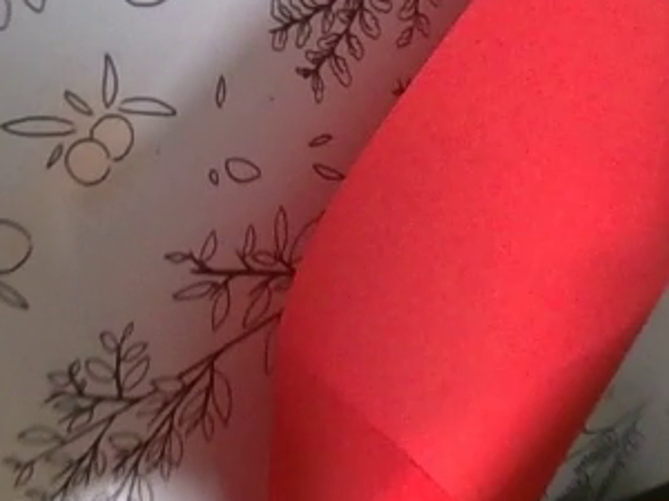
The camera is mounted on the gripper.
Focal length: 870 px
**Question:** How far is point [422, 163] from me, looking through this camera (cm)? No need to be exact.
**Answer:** The distance between the lens and point [422, 163] is 12 cm.

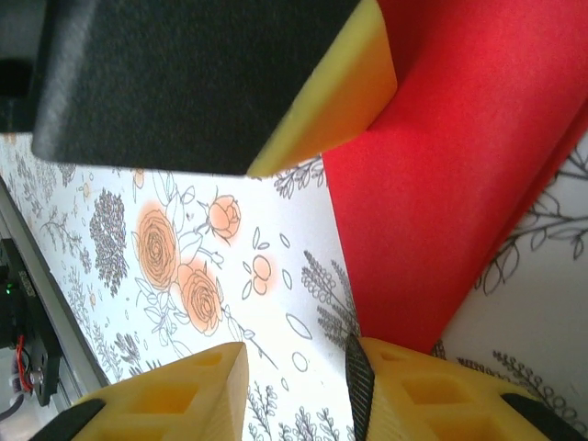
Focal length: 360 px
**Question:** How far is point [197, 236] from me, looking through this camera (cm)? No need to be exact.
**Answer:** The distance between the lens and point [197, 236] is 15 cm.

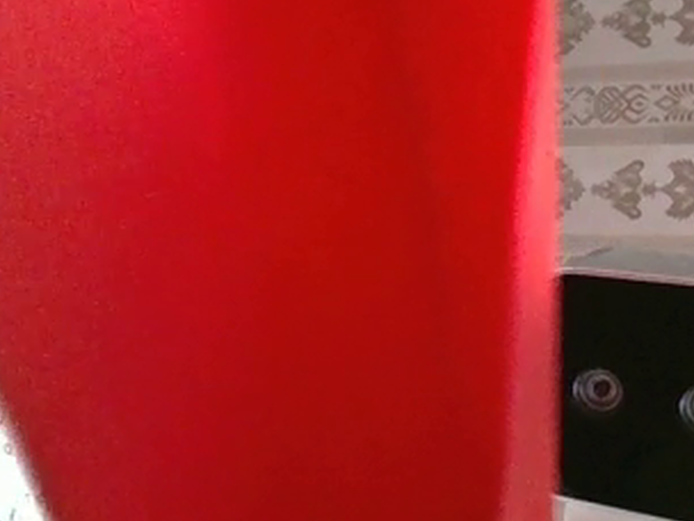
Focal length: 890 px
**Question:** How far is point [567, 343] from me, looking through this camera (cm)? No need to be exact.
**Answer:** The distance between the lens and point [567, 343] is 15 cm.

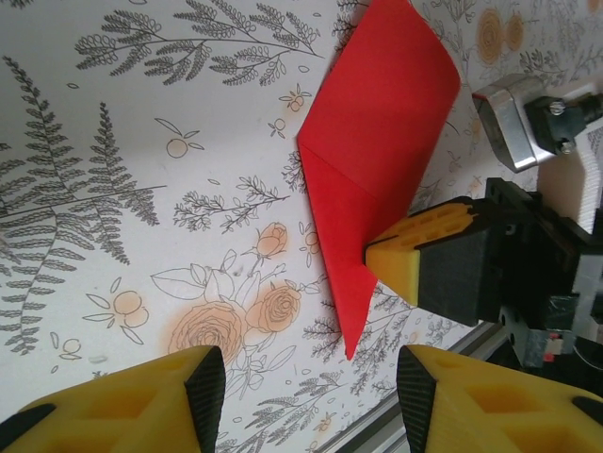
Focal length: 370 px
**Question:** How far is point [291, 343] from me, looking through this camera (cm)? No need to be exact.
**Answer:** The distance between the lens and point [291, 343] is 21 cm.

